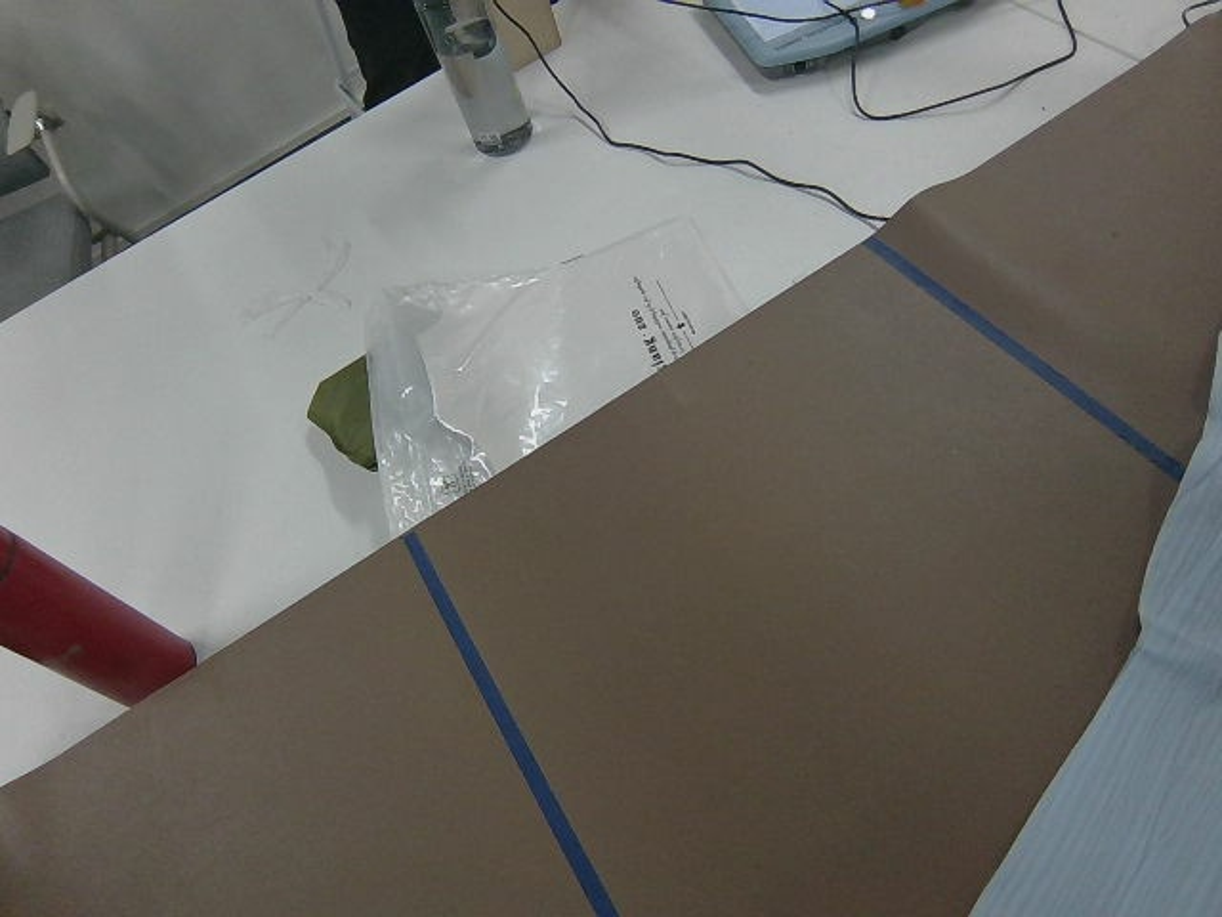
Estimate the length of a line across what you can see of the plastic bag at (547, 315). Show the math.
True size ≈ 36.0 cm
Edge pixels: (374, 423), (692, 226)
Apparent size = √((692 − 374)² + (423 − 226)²) = 374 px
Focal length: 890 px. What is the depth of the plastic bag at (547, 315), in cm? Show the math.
Distance from the camera = focal length × true size ÷ apparent size = 890 × 36.0 ÷ 374 = 85.7 cm
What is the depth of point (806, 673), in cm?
49.6
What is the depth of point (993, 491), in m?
0.529
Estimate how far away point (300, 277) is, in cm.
96.7
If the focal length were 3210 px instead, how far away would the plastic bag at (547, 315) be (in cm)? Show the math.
Distance from the camera = focal length × true size ÷ apparent size = 3210 × 36.0 ÷ 374 = 309.0 cm
